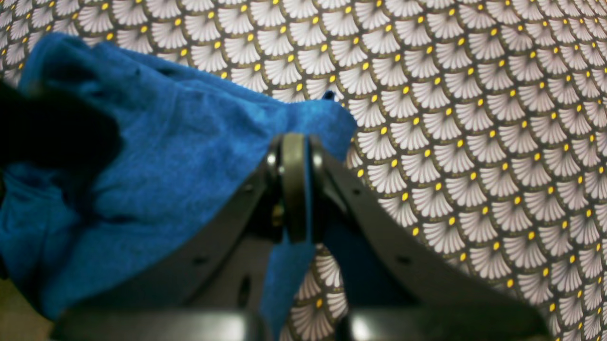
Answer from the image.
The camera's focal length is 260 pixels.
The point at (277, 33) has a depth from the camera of 21.2 cm.
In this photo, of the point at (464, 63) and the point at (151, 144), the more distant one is the point at (464, 63).
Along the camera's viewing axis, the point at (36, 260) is 16.1 cm out.
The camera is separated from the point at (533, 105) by 20.9 cm.
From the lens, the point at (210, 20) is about 21.3 cm away.
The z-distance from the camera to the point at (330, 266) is 18.4 cm.
